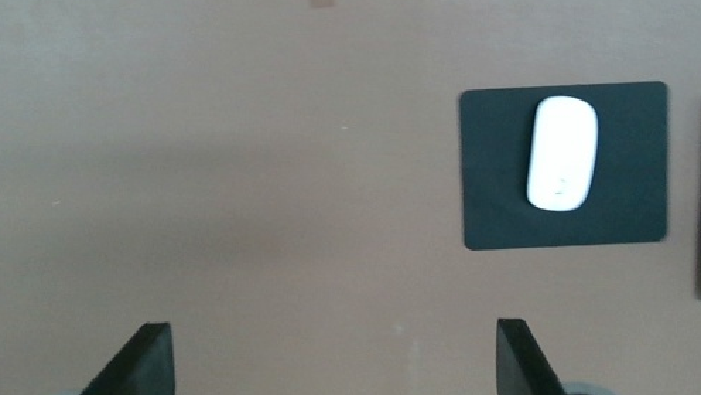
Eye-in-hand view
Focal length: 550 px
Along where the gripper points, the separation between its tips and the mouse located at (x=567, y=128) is 36.3 cm.
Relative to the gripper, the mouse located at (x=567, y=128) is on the right.
